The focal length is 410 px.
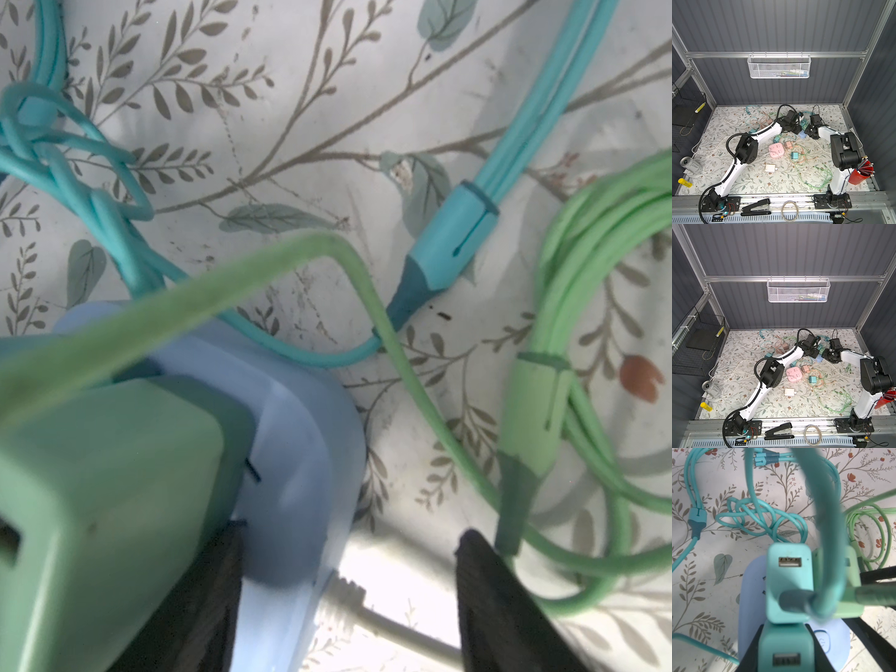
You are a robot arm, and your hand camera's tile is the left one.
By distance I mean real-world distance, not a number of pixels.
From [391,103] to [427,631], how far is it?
0.447 feet

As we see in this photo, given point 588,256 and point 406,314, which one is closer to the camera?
point 588,256

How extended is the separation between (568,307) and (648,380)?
0.027 metres

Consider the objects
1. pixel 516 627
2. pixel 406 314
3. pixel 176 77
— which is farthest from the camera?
pixel 176 77

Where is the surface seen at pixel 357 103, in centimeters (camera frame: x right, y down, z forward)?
(0.6, -6.1, 11.4)

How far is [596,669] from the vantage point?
0.101 meters

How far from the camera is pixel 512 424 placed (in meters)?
0.087

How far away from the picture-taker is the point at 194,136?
0.134m

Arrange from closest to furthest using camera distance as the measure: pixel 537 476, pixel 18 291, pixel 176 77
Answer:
pixel 537 476 < pixel 176 77 < pixel 18 291

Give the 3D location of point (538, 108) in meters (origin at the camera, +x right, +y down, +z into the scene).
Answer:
(0.044, -0.047, 0.087)

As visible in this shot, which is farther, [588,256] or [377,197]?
[377,197]

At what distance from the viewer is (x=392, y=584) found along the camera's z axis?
0.119 metres

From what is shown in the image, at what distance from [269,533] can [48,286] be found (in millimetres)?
131

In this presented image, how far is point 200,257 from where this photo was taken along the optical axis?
137 mm

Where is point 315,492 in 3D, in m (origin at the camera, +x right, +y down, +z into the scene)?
(-0.004, 0.032, 0.092)

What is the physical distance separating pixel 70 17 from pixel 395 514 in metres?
0.196

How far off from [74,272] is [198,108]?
7.5 cm

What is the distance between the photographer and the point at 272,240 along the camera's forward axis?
0.126 metres

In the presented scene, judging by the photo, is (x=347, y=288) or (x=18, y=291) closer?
(x=347, y=288)

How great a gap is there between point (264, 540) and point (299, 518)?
1.0 centimetres

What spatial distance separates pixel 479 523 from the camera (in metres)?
0.109

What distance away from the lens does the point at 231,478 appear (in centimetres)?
9.2

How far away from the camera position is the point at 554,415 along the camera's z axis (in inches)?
3.48
